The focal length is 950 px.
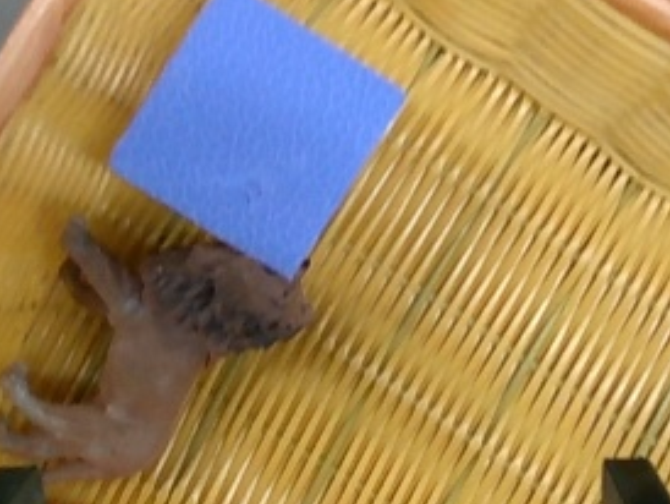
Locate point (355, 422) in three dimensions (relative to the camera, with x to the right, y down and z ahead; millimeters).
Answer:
(8, 56, 328)

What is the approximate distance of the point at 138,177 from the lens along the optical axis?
0.255 m

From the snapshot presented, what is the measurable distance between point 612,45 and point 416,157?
79 millimetres

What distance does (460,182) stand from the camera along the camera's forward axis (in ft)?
1.046

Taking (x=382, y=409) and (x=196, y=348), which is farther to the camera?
(x=382, y=409)

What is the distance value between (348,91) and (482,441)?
138 mm

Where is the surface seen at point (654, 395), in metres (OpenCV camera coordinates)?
(0.109, 0.048, 0.325)

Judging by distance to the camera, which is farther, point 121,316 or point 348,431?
point 348,431

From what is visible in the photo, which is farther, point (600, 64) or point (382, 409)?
point (382, 409)

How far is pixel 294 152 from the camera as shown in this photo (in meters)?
0.253

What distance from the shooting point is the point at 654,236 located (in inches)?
12.60

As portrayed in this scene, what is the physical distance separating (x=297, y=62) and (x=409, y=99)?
2.92 inches

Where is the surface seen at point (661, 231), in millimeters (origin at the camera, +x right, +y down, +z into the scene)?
(113, -7, 321)

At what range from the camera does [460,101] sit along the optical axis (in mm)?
315

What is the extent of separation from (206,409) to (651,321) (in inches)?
6.03

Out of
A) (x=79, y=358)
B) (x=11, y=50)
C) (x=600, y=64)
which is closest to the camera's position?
(x=11, y=50)

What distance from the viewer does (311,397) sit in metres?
0.326

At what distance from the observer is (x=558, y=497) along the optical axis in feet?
1.075

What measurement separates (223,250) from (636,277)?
14.0 cm

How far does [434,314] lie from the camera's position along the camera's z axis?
0.324 metres

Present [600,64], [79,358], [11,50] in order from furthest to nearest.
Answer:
[79,358] > [600,64] > [11,50]

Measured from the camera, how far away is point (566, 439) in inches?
12.86

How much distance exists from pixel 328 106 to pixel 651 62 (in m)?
0.095
